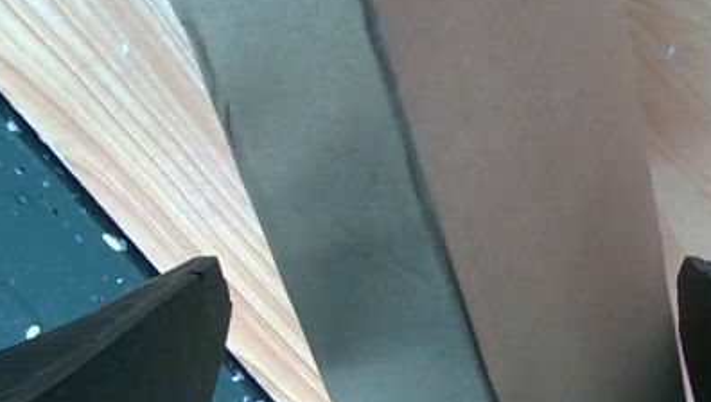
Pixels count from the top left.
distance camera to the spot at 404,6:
9 centimeters
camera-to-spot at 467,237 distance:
10 centimeters
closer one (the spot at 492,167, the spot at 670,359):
The spot at 492,167
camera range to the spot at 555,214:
11 centimeters
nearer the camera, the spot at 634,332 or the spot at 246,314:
The spot at 634,332
